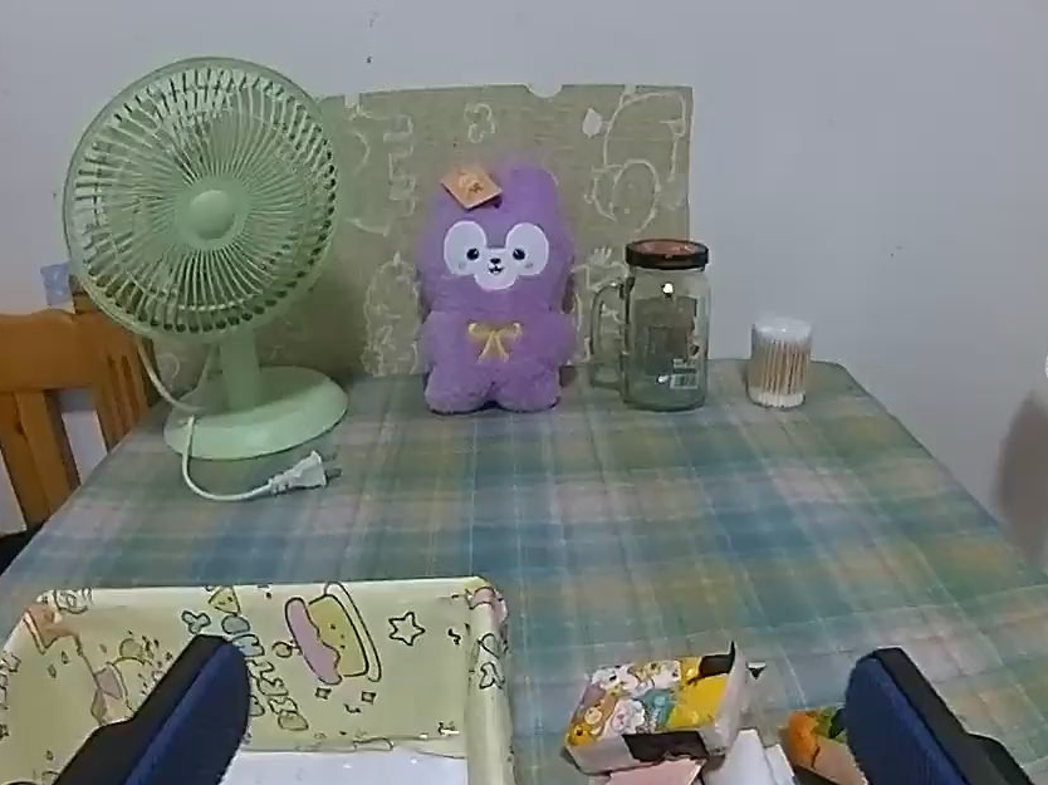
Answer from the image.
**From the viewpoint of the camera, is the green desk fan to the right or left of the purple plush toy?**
left

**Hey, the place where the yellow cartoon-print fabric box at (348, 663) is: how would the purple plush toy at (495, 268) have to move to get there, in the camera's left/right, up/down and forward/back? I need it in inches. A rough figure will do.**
left 1 / down 9 / back 14

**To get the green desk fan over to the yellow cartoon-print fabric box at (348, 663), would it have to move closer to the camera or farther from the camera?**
closer

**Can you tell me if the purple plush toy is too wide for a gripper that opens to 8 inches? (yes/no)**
No

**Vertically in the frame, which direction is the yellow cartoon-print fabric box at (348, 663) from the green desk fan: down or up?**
down

